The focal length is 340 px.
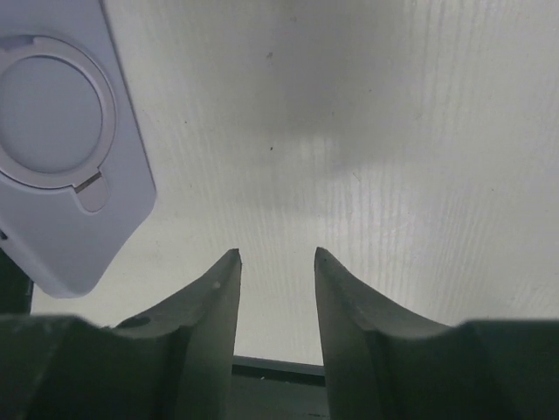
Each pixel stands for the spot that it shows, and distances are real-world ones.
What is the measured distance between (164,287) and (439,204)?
0.201 m

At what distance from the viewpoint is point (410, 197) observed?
0.168 metres

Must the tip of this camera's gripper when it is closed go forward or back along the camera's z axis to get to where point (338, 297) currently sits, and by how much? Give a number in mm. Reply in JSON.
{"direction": "back", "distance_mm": 60}

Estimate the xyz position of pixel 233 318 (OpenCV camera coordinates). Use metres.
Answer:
(-0.017, 0.037, 0.121)

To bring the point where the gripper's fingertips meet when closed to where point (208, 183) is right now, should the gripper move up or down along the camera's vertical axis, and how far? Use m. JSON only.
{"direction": "up", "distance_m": 0.035}

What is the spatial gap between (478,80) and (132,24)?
5.49 inches

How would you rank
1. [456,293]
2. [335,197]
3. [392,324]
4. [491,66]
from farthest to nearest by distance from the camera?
[456,293]
[335,197]
[491,66]
[392,324]

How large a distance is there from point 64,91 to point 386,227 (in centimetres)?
15.9

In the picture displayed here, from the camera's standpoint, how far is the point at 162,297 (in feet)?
0.885

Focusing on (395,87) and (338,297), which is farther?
(395,87)

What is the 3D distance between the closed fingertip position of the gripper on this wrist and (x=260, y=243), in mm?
61

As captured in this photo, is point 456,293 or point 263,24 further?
point 456,293

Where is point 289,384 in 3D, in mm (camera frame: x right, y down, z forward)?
(9, 163, 325)

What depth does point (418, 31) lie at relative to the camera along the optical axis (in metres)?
0.122

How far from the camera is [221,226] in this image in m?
0.206

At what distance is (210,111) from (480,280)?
175mm

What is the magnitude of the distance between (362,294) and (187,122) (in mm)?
118

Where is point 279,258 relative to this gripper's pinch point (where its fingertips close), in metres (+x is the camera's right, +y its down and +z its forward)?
(0.001, 0.010, 0.066)

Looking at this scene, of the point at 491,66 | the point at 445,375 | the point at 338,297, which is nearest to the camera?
the point at 445,375

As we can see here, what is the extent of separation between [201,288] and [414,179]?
0.374 feet

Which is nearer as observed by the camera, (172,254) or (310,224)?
(310,224)

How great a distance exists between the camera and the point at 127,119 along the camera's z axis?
16.3 centimetres

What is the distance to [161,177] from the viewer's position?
0.189m

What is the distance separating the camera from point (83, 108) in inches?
5.44

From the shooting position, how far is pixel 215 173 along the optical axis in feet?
0.594

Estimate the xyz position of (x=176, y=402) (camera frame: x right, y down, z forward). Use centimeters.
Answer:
(-2.0, 3.5, 6.4)

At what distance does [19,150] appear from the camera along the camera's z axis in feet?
0.385
